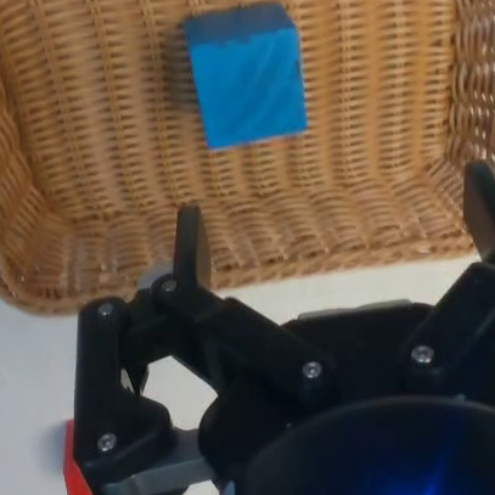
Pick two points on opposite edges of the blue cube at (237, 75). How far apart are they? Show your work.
Real size ≈ 4.8 cm
Edges: (196, 84), (300, 64)
Apparent size = √((300 - 196)² + (84 - 64)²) = 106 px
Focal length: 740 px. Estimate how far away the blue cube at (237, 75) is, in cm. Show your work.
Distance = focal length × real size / apparent size = 740 × 4.8 / 106 = 33.5 cm
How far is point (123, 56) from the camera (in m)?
0.382
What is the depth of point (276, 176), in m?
0.436
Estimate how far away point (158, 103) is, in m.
0.400
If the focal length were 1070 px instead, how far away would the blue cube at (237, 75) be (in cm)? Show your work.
Distance = focal length × real size / apparent size = 1070 × 4.8 / 106 = 48.5 cm
